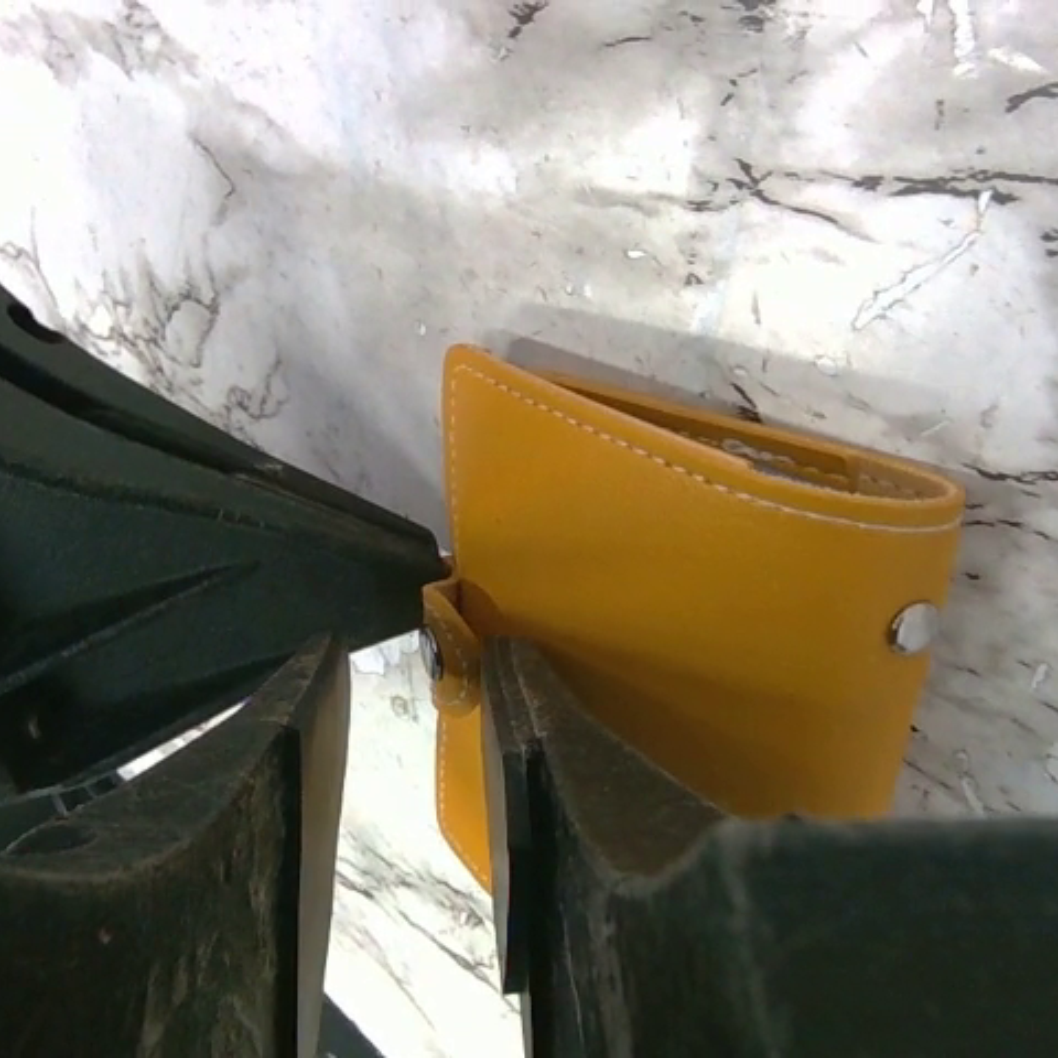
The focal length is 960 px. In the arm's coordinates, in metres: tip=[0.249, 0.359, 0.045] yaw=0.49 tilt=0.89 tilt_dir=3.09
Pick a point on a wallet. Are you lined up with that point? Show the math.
Wallet: pixel (710, 552)
Where the gripper would land, going straight down: (450, 636)
Error right in the picture ≈ 0.042 m
Error up in the picture ≈ 0.030 m
Picture right, in the arm's axes = (cos(yaw), sin(yaw)) = (cos(0.49), sin(0.49)) = (0.882, 0.471)
Picture up, in the arm's axes = (-sin(yaw), cos(yaw)) = (-0.471, 0.882)
Move = error right * picture right + error up * picture up = 0.042 * (0.882, 0.471) + 0.030 * (-0.471, 0.882) = (0.023, 0.046) m
New position = tip + move = (0.249, 0.359) + (0.023, 0.046) = (0.272, 0.405) m
Length of the move = sqrt(0.023^2 + 0.046^2) = 0.051 m
Lined up (within 0.02 m)? 0.051 >= 0.02, so no
